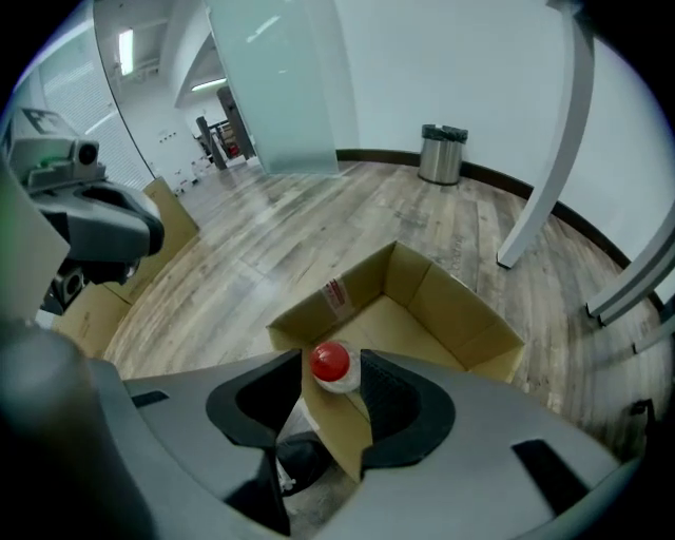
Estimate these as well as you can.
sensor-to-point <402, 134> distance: 78.7 centimetres
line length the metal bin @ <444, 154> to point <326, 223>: 68.3 centimetres
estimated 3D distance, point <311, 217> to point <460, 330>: 65.2 centimetres
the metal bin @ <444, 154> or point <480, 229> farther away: The metal bin @ <444, 154>
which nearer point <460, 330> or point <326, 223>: Point <460, 330>
